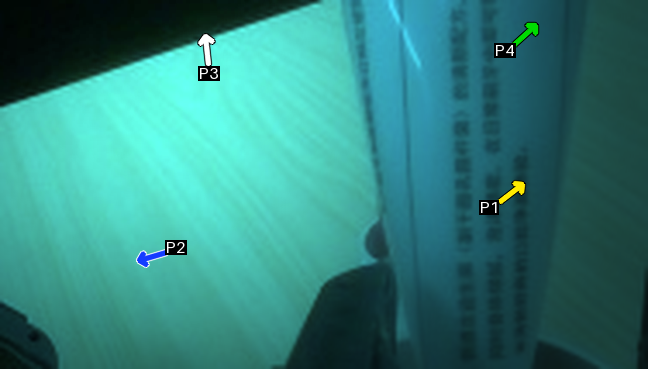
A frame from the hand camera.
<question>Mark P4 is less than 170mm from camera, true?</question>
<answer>Yes.</answer>
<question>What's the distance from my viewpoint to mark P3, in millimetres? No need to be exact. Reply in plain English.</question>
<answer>Maybe 636mm.</answer>
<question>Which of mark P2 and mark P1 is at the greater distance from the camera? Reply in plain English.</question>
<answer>Mark P2 lies farther out.</answer>
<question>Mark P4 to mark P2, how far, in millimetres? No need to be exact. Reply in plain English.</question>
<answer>Roughly 283mm in a straight line.</answer>
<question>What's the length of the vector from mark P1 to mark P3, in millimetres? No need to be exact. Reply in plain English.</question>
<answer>Roughly 555mm in a straight line.</answer>
